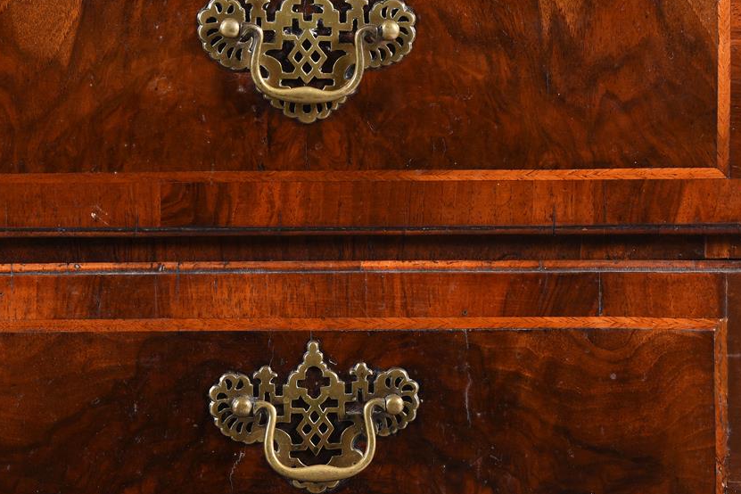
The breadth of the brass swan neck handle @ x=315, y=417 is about 11.1 centimeters.
